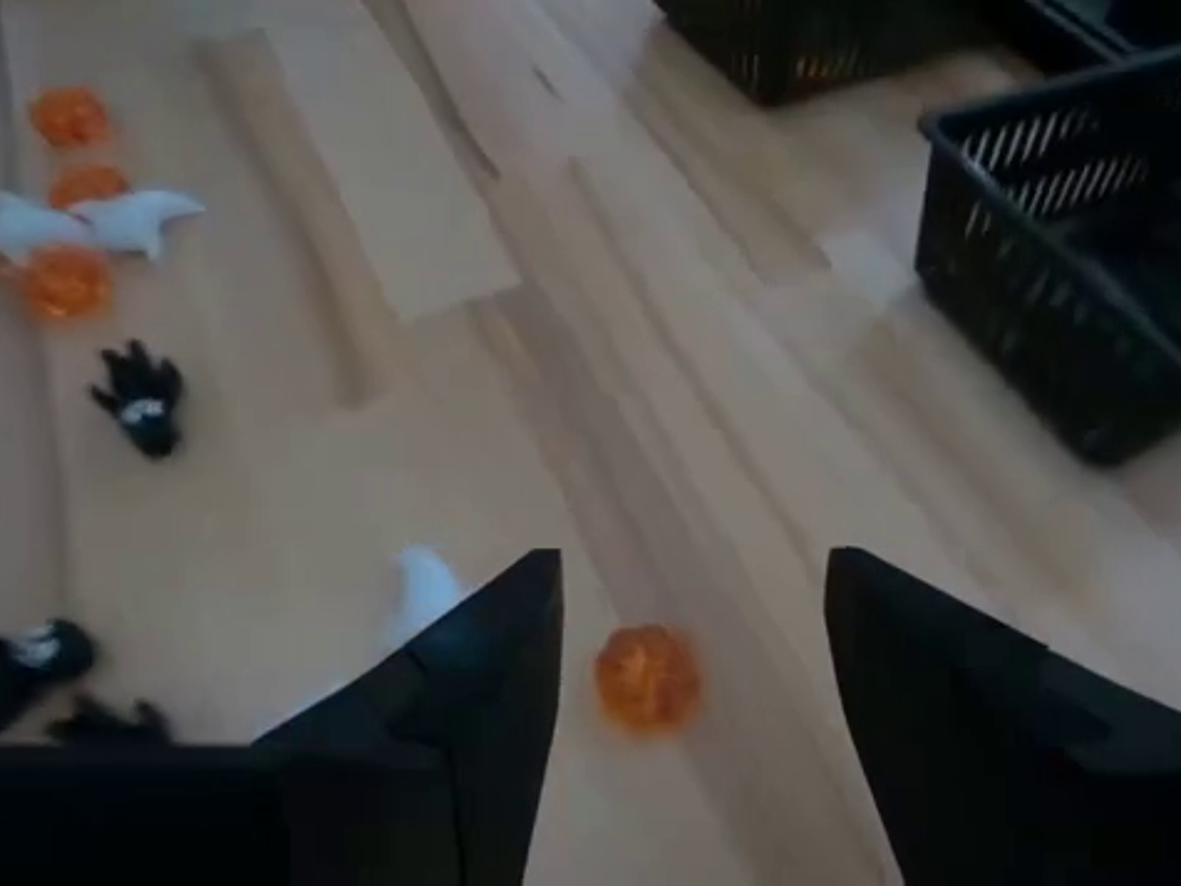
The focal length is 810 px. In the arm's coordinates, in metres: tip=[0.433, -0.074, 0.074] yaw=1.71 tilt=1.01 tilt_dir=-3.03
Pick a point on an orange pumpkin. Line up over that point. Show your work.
Orange pumpkin: pixel (648, 681)
Spot straight below the gripper: (643, 756)
Error right in the image ≈ 0.001 m
Error up in the image ≈ 0.015 m
Image right, in the arm's axes = (cos(yaw), sin(yaw)) = (cos(1.71), sin(1.71)) = (-0.139, 0.990)
Image up, in the arm's axes = (-sin(yaw), cos(yaw)) = (-0.990, -0.139)
Move = error right · image right + error up · image up = 0.001 · (-0.139, 0.990) + 0.015 · (-0.990, -0.139) = (-0.015, -0.001) m
Goal = tip + move = (0.433, -0.074) + (-0.015, -0.001) = (0.418, -0.075) m
Length of the move = √((-0.015)² + (-0.001)²) = 0.015 m
Lined up before moving (within 0.02 m)? 0.015 < 0.02, so yes
